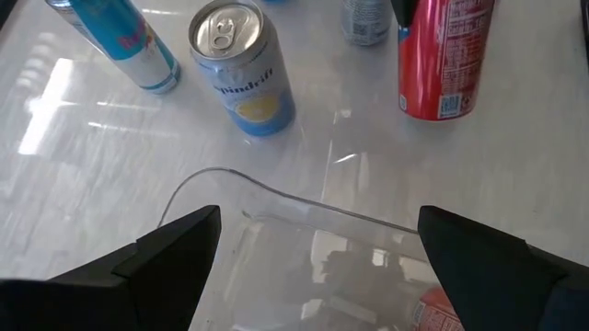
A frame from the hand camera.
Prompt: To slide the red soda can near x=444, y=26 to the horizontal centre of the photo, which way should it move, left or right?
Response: Left.

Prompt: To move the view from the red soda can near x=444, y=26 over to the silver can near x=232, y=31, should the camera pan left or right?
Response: Left.

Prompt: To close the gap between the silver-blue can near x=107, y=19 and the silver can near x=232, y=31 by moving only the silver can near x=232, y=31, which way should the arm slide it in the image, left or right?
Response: Left.

